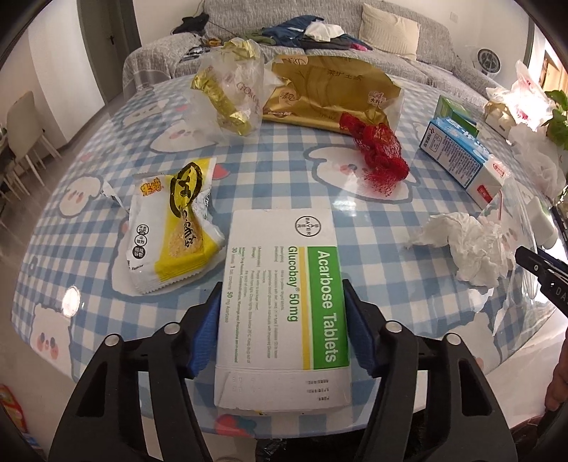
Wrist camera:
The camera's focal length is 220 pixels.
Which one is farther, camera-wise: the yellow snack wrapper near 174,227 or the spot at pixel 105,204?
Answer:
the spot at pixel 105,204
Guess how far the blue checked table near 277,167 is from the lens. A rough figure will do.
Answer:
19 centimeters
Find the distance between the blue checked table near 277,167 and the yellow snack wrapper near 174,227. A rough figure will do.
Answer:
10 centimeters
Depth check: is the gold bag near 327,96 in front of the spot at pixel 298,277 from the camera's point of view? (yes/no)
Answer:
no
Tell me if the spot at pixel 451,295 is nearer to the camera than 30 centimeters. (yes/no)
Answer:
yes
